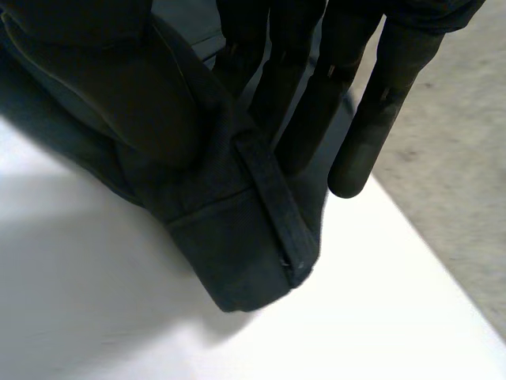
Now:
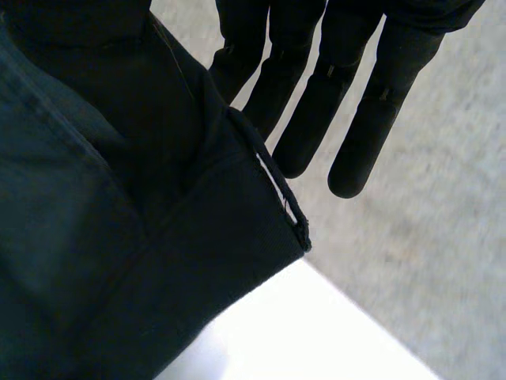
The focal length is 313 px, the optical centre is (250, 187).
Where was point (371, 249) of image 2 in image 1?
[493, 224]
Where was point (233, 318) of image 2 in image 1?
[346, 244]
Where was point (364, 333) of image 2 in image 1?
[458, 306]
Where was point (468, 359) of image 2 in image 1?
out of view
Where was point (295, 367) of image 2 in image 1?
[395, 308]
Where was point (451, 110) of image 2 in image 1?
out of view
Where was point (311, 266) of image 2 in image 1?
[416, 227]
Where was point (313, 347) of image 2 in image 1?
[412, 297]
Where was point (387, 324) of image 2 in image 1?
[486, 306]
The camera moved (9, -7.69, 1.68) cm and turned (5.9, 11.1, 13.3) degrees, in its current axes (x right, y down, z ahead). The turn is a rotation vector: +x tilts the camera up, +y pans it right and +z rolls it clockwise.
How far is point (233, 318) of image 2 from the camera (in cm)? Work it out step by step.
In image 1: (346, 244)
Lens distortion: small
Without the rotation = (346, 244) rotated by (-5.9, -11.1, -13.3) degrees = (298, 258)
Parallax in x = 298 − 233 = 65 px
Pixels from centre = 298 − 250 = 48 px
Depth = (focal length × move right − pixels from centre × move ahead) / parallax = (313 × 9 − 48 × 1.68) / 65 = (2817 − 80.64) / 65 = 2736.36 / 65 = 42.1 cm
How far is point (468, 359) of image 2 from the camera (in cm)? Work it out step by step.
In image 1: out of view, so can't triangulate
Estimated depth ≈ 51.1 cm
